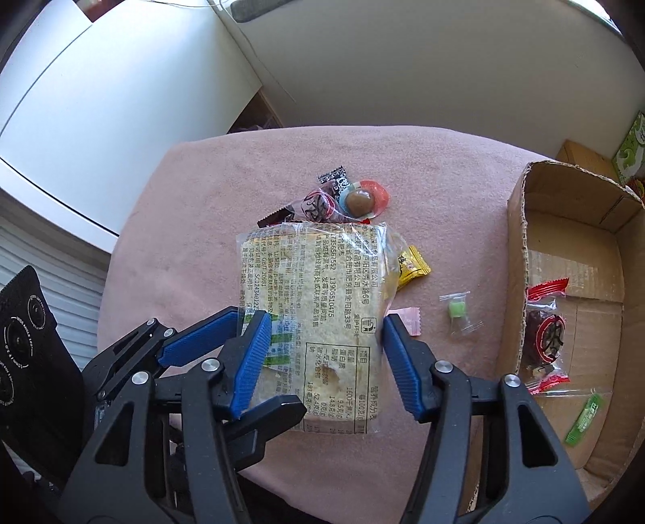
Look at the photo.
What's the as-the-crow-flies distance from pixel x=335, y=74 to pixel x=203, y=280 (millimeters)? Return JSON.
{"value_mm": 609}
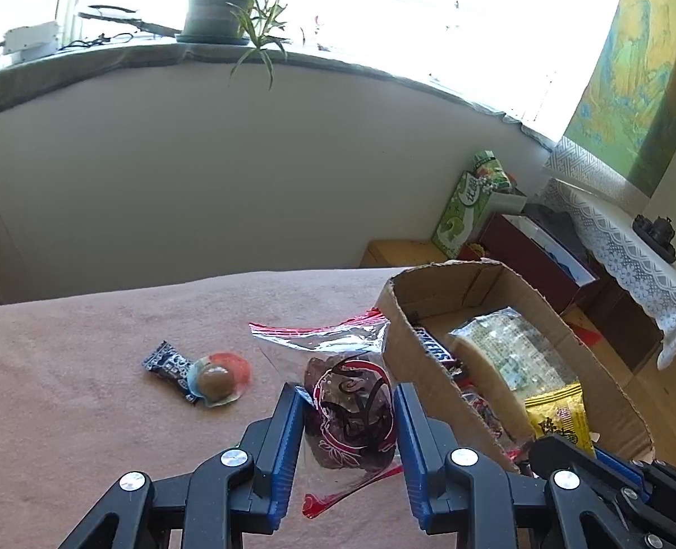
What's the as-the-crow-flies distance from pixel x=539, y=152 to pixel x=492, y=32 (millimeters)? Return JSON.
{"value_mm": 948}
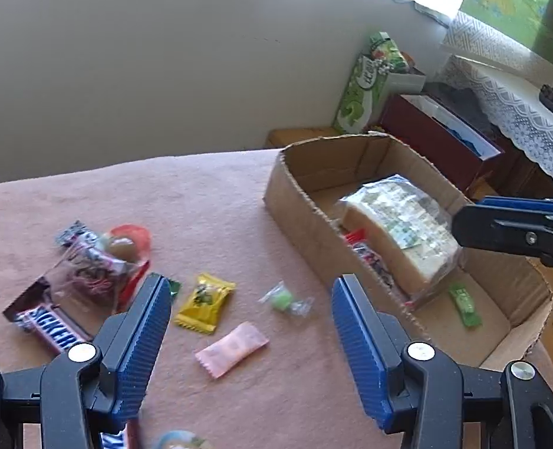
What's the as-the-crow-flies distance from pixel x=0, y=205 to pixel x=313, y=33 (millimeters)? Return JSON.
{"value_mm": 763}
